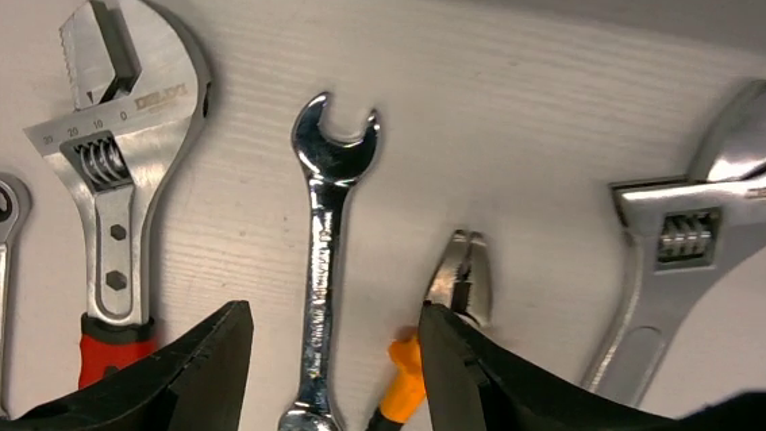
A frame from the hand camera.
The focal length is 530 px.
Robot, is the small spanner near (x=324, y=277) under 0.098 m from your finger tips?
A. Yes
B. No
A
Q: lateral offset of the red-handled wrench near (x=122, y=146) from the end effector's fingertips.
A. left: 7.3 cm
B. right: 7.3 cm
A
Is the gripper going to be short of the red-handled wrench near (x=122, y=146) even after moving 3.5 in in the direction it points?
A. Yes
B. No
B
